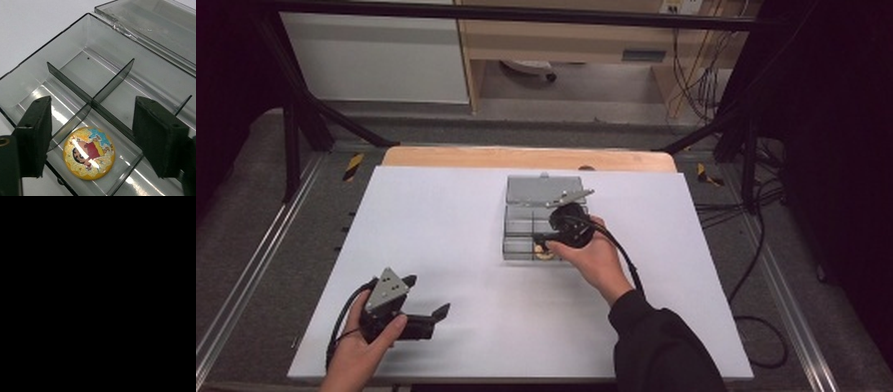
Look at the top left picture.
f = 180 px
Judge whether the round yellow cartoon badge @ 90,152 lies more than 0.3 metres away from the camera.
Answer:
no
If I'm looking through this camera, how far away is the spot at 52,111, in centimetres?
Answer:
It's 17 centimetres away.
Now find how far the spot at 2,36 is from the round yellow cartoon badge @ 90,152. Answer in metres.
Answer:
Around 0.19 metres, point to point.
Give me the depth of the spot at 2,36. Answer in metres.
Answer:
0.22 metres, roughly.
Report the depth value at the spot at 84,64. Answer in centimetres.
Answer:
It's about 20 centimetres away.
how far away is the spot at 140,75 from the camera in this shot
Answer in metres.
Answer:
Somewhere near 0.19 metres.
